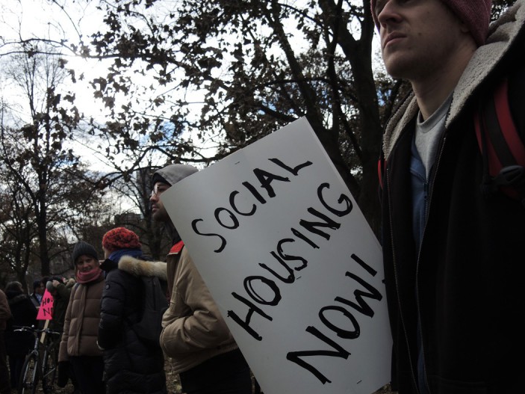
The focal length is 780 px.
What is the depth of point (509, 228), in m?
1.768
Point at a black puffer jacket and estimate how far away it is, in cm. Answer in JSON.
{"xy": [125, 345], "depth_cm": 387.7}
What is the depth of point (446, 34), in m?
1.971
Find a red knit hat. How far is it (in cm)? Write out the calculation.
Position in the image: (120, 239)
Edges: (103, 239), (140, 241)
Span in pixels = sqrt((140 - 103)**2 + (241 - 239)**2) = 37 px
Actual span ~ 19.7 cm
Distance from the camera = focal length * actual span / span in pixels = 780 * 19.7 / 37 = 415.3 cm
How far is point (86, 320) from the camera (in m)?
4.797
